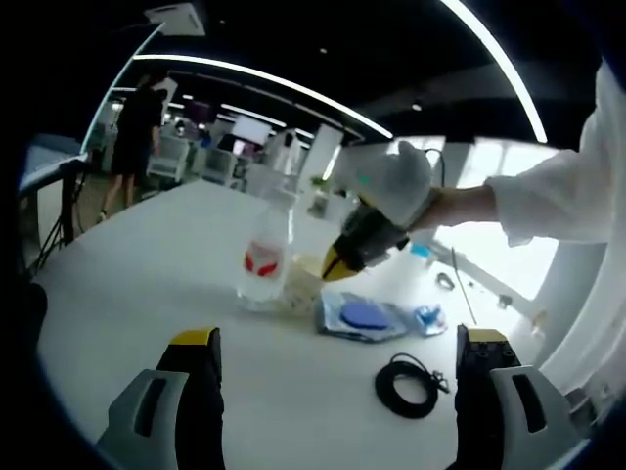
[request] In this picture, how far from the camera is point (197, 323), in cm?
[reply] Its depth is about 20.2 centimeters.
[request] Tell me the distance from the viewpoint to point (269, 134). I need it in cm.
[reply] Maybe 296.1 centimeters.
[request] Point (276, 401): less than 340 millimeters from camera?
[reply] Yes
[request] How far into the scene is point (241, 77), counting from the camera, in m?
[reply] I'd estimate 3.351 meters.
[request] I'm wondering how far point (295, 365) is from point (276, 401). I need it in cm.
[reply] approx 6.2 centimeters
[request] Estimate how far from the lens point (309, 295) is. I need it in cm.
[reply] Somewhere near 29.4 centimeters.
